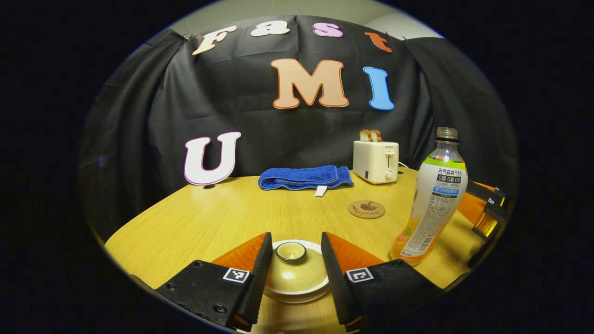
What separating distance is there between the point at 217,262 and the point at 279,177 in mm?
427

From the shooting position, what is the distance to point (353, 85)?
57.2 centimetres

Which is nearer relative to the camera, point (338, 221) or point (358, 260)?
point (358, 260)

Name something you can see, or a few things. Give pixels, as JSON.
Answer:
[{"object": "teacup lid", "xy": [293, 268]}]

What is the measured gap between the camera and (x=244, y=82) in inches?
22.19

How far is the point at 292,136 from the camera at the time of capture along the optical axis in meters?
0.644

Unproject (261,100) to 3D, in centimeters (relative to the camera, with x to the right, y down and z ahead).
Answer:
(-15.4, -34.9, 59.6)

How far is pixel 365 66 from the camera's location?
53.5cm

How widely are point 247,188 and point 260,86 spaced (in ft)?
1.687

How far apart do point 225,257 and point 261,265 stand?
1.21 inches

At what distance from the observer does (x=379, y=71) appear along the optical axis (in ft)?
1.753

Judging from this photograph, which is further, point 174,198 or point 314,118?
point 314,118

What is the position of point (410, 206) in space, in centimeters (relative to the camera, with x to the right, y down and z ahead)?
(27.4, 10.1, 26.8)

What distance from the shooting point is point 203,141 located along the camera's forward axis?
62.0 cm

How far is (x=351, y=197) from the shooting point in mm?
376

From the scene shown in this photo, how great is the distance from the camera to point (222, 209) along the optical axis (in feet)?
1.107

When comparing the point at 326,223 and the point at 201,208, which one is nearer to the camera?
the point at 326,223

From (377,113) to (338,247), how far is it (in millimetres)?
723
